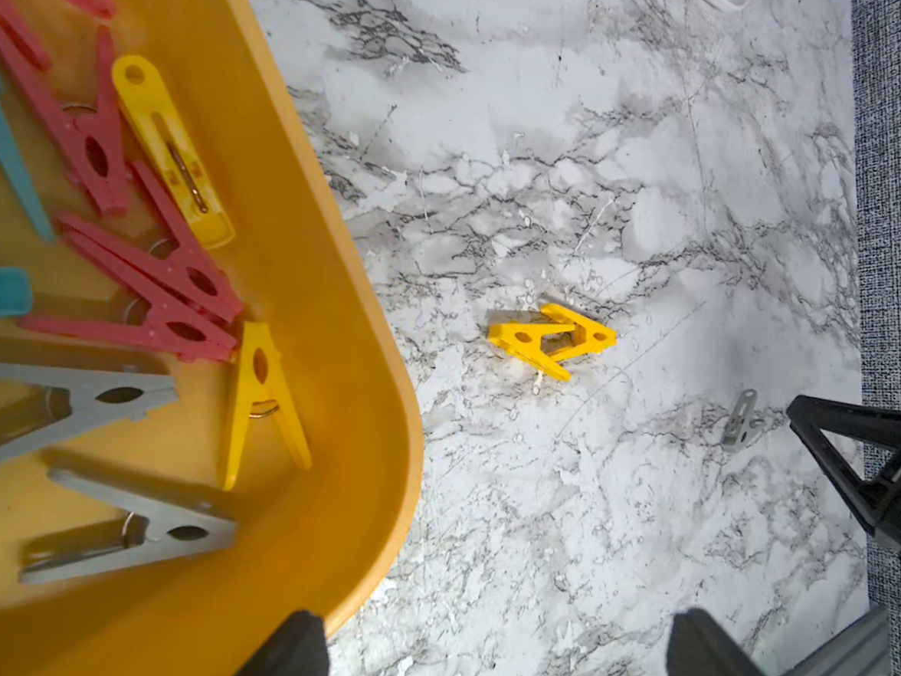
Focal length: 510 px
Compared with the jaws, is the storage box at (287, 208) on the left or the right? Answer in a sentence.
To line up with the storage box at (287, 208), the gripper must shift left.

how far ahead of the gripper tips is the storage box at (287, 208) along its axis
Measure in centimeters. Answer in a sentence.
In the gripper's forward direction, the gap from the tips to the storage box at (287, 208) measures 9.1 cm.

wrist view, fingers at the storage box at (287, 208), up or down? Answer in a sentence.
To point right at the storage box at (287, 208), the image-frame shift for the gripper is up.

